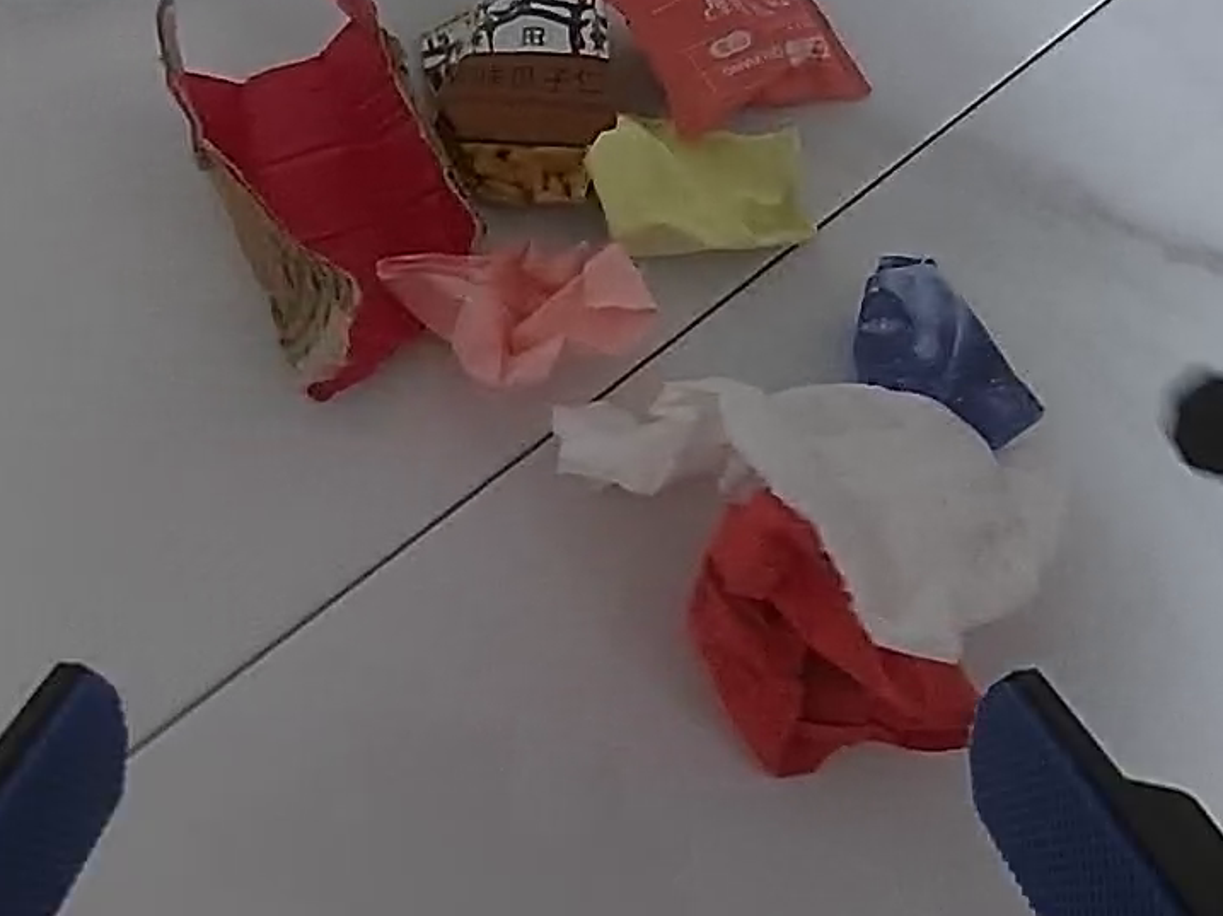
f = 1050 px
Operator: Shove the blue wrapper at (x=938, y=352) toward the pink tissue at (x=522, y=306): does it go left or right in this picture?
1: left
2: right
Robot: 1
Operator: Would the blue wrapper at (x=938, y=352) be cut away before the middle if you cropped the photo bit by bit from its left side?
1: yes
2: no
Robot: 2
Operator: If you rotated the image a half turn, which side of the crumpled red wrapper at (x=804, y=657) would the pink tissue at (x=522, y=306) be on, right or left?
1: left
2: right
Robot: 2
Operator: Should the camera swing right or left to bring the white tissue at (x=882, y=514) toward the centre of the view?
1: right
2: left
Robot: 1
